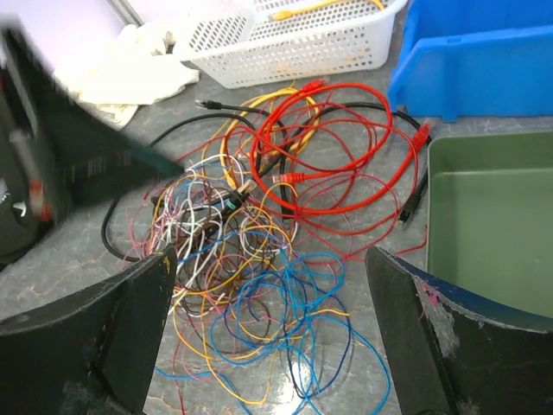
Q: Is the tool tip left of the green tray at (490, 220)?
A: yep
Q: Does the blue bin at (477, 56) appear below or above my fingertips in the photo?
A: The blue bin at (477, 56) appears above the fingertips in the photo.
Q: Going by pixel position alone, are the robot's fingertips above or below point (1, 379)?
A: The robot's fingertips appear above point (1, 379) in the picture.
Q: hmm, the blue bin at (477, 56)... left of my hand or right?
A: The blue bin at (477, 56)? right.
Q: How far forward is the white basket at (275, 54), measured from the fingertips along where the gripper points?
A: The white basket at (275, 54): 38.8 cm.
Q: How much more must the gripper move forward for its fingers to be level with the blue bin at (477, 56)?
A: It's 23.0 cm.
